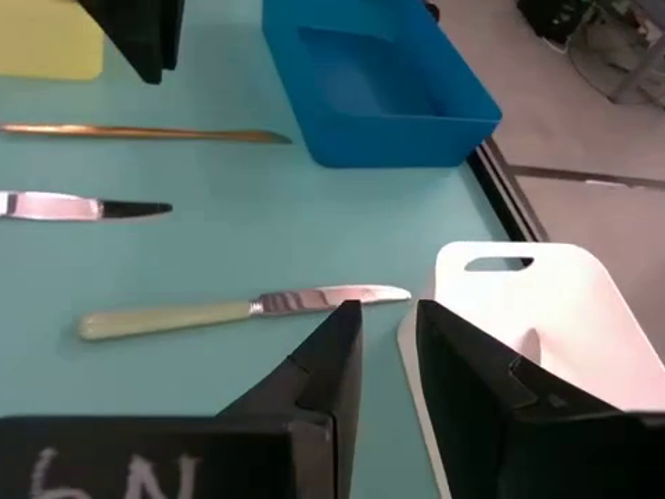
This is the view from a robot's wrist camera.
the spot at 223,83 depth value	432 millimeters.
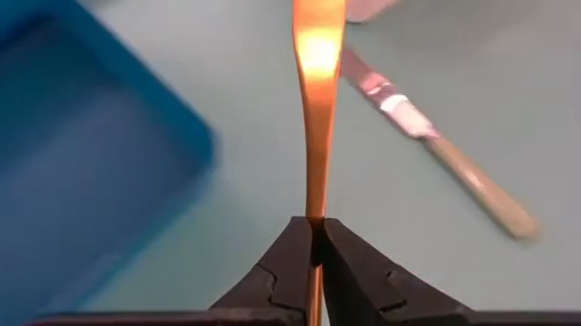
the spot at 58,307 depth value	205 millimeters.
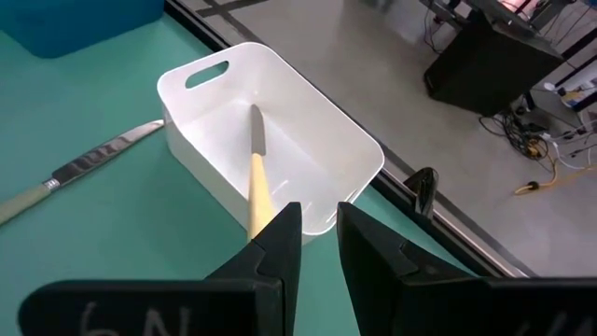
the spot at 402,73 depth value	2224 millimeters.
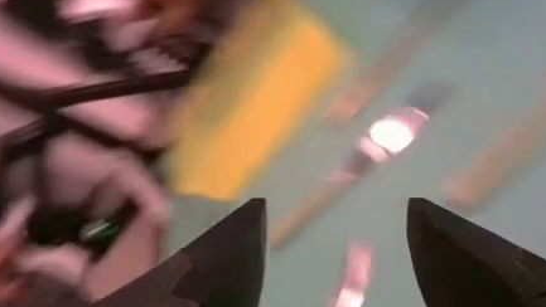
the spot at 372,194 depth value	335 millimeters.
